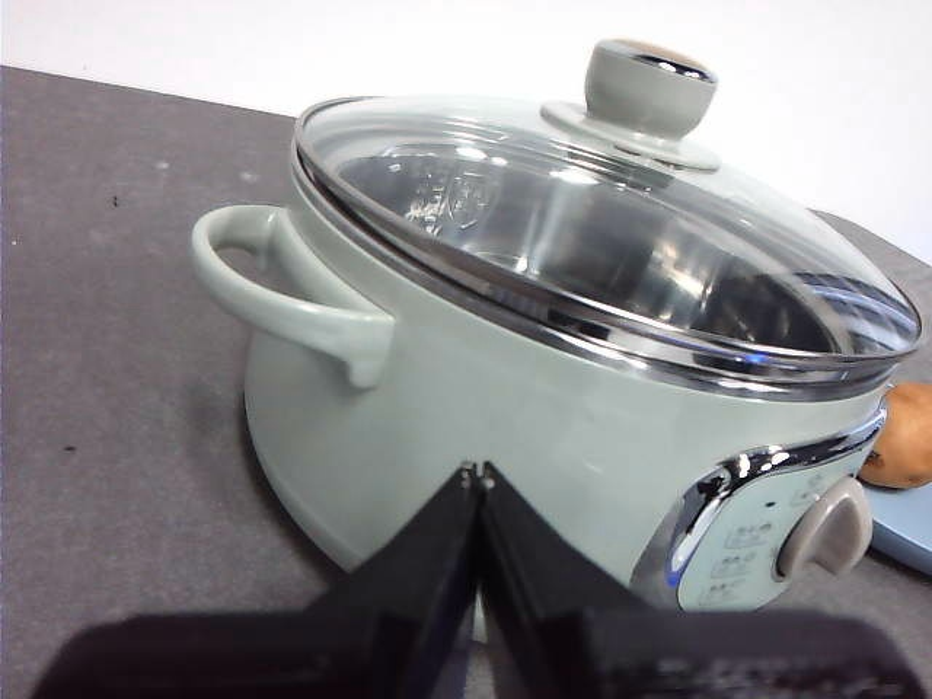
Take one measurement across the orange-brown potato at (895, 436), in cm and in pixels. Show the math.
Real span ≈ 6.1 cm
Endpoints: (895, 388), (895, 487)
Span in the image = 487 - 388 = 99 px
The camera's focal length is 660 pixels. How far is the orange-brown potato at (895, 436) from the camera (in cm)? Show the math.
Depth = focal length · real span / span in the image = 660 · 6.1 / 99 = 40.7 cm
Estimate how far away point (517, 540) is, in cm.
9.6
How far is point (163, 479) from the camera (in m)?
0.27
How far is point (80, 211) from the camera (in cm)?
42.4
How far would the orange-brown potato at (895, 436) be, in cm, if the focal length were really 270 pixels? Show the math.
Depth = focal length · real span / span in the image = 270 · 6.1 / 99 = 16.6 cm
